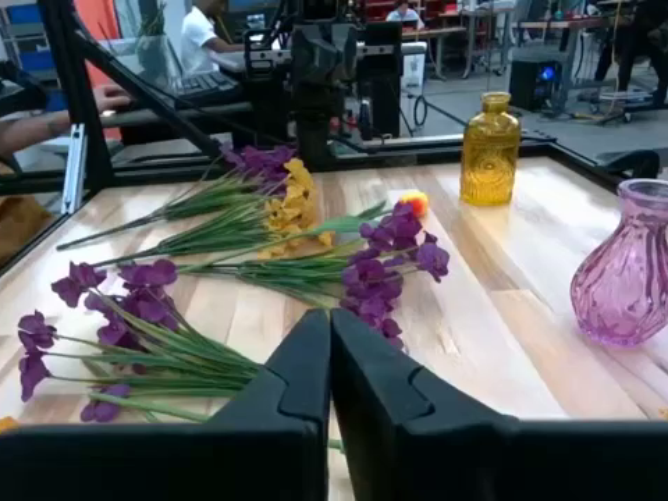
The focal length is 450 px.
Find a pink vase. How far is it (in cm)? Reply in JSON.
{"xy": [624, 285], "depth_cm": 29.4}
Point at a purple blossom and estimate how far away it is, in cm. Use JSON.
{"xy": [102, 411], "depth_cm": 29.8}
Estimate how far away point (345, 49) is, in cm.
48.9
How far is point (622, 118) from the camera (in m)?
3.725
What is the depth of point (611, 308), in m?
0.301
